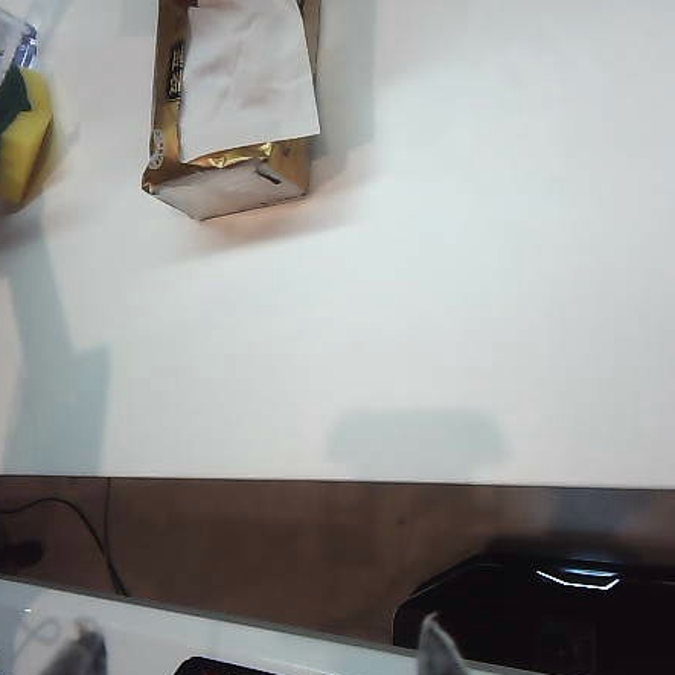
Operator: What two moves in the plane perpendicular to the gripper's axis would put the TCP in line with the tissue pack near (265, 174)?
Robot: 3.6 centimeters to the left and 3.7 centimeters down
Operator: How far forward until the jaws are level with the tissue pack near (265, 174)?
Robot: 34.4 centimeters
